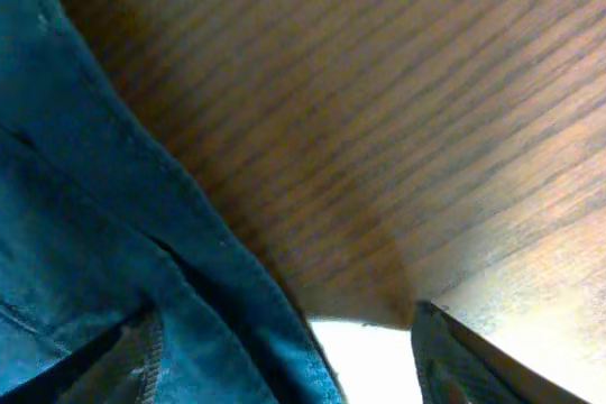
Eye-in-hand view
In the gripper frame, what is the left/right and up/down move toward the stitched hem located at [186, 279] in inches? Number only. Count left and down as positive.
(0.9, -0.6)
